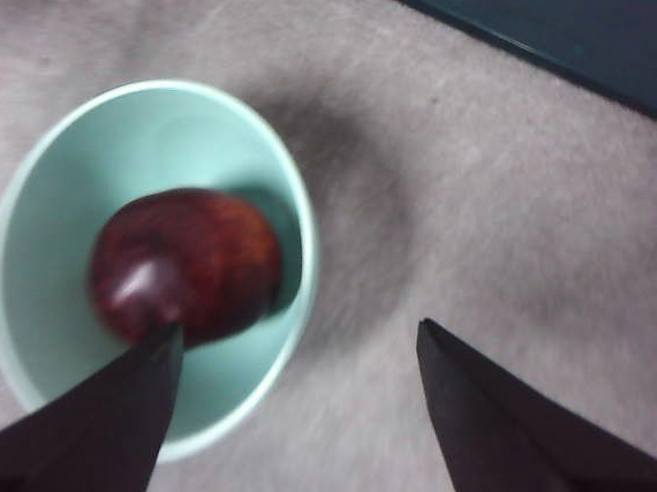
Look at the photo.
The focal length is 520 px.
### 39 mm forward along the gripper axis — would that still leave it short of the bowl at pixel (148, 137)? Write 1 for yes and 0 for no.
1

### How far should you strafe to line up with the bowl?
Left: 58 mm

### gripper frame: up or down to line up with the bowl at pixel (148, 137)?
Up

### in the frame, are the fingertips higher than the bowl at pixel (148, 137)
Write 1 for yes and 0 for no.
0

